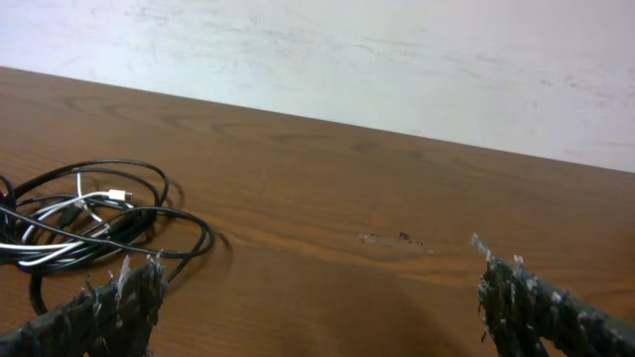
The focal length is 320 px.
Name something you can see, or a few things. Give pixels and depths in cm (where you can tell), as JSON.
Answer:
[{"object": "small scuff", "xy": [396, 243], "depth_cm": 35.2}, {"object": "cables", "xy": [89, 223]}]

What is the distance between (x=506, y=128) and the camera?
1.864 ft

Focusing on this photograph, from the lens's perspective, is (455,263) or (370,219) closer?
(455,263)

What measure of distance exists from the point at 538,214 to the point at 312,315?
346mm

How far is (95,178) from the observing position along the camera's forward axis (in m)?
0.392

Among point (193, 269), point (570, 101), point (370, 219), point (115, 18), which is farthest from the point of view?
point (115, 18)

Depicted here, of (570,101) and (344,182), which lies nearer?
(344,182)

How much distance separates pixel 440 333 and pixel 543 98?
1.529 ft

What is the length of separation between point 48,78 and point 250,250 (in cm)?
64.3

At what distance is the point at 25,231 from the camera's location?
0.984ft

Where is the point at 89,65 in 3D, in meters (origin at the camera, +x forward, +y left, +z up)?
(0.643, 0.453, 0.224)

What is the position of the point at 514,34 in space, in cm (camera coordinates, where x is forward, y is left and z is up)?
(49.3, -30.9, 22.1)

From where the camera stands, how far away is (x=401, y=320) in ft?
0.893

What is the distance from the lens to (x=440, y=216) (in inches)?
15.78

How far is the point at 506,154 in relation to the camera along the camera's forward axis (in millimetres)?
576

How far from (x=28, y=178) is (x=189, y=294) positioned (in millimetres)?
274

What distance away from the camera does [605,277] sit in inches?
13.45

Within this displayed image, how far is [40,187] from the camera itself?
1.207 ft
